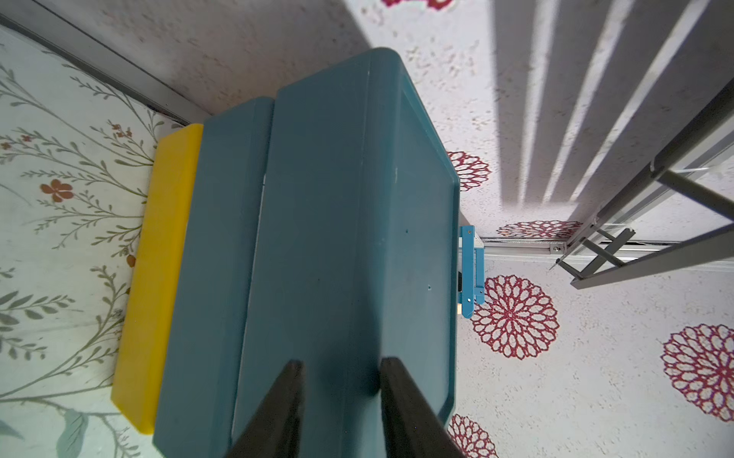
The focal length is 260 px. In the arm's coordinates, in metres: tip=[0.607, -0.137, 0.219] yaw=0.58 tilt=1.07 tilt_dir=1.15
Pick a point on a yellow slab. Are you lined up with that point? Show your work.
Yellow slab: pixel (159, 277)
Where the gripper would land, going straight down: (349, 371)
Error right in the image ≈ -0.004 m
Error up in the image ≈ 0.021 m
Image right, in the arm's axes = (cos(yaw), sin(yaw)) = (cos(0.58), sin(0.58)) = (0.836, 0.548)
Image up, in the arm's axes = (-sin(yaw), cos(yaw)) = (-0.548, 0.836)
Move = error right × image right + error up × image up = -0.004 × (0.836, 0.548) + 0.021 × (-0.548, 0.836) = (-0.015, 0.015) m
Target = tip + move = (0.607, -0.137) + (-0.015, 0.015) = (0.592, -0.122) m
Length of the move = √((-0.015)² + 0.015²) = 0.021 m
Lined up (within 0.02 m)? 0.021 ≥ 0.02, so no
